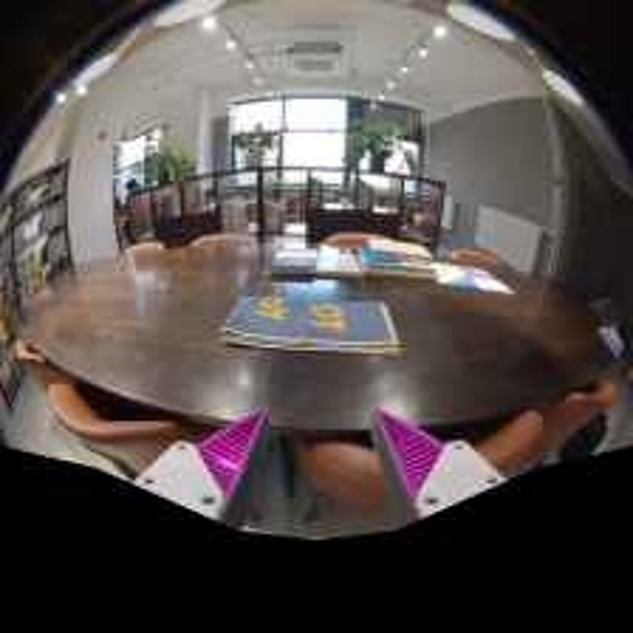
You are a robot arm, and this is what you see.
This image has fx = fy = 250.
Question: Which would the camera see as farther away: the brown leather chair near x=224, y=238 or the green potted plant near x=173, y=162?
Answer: the green potted plant

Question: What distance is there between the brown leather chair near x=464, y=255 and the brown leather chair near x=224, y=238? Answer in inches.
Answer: 51.8 inches

